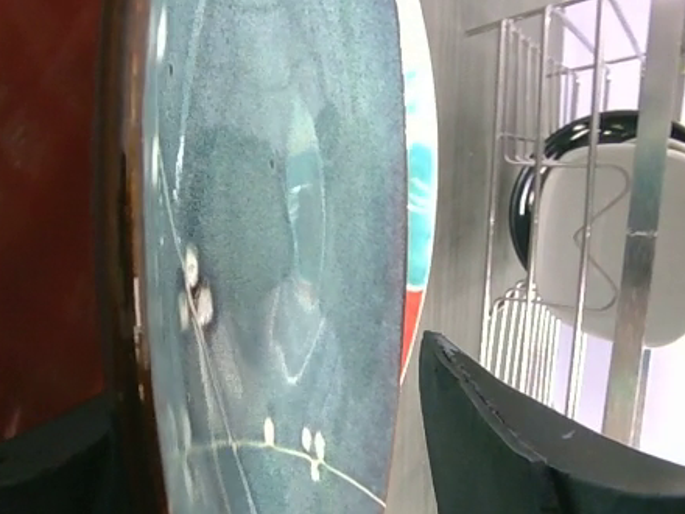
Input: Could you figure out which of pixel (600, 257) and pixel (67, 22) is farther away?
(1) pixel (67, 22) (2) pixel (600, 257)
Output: (2) pixel (600, 257)
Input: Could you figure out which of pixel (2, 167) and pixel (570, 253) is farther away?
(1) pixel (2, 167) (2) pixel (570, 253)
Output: (2) pixel (570, 253)
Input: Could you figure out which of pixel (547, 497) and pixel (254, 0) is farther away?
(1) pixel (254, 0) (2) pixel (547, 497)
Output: (1) pixel (254, 0)
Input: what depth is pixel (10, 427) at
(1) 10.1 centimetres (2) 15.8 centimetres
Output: (1) 10.1 centimetres
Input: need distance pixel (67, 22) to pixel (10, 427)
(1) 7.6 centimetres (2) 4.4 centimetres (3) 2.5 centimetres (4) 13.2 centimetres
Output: (1) 7.6 centimetres
